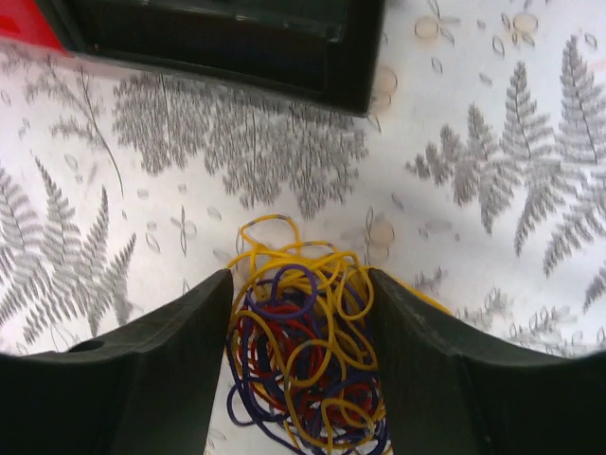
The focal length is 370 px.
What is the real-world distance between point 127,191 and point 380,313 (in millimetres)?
136

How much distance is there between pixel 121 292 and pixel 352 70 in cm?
14.7

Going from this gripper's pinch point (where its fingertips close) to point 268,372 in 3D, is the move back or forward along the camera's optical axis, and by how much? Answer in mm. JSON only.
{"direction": "back", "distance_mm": 20}

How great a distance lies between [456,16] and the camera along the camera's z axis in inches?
5.36

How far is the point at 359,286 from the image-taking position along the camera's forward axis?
0.438ft

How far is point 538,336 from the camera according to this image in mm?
139

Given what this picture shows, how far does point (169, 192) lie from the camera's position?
171 mm

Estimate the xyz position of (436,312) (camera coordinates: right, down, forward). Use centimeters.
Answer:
(3.5, 2.1, 9.9)

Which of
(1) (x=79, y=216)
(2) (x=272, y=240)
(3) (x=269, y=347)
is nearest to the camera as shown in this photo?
(3) (x=269, y=347)

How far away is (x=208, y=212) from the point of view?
0.549 feet

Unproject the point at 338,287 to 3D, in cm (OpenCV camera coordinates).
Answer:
(1.2, 2.0, 13.1)

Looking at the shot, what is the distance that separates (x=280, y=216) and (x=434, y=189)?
6.3cm

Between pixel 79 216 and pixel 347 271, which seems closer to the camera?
pixel 347 271

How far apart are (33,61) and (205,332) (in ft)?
0.603

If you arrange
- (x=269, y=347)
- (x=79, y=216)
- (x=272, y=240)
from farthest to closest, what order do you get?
1. (x=79, y=216)
2. (x=272, y=240)
3. (x=269, y=347)

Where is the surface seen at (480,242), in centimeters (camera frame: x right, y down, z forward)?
(6.8, 0.4, 14.1)

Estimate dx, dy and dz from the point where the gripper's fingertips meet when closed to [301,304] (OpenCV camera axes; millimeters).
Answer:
(1, 7, -14)

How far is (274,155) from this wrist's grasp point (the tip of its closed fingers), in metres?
0.053

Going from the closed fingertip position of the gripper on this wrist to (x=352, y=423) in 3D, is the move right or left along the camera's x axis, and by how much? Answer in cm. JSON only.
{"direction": "right", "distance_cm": 1.8}

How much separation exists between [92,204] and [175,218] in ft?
0.154

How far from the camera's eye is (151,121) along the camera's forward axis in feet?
0.559

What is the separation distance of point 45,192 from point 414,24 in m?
0.190

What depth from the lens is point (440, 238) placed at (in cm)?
14.4

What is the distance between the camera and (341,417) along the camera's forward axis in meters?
0.125

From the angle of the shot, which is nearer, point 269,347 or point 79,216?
point 269,347

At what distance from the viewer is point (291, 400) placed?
0.120m

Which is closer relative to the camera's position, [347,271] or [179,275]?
[347,271]
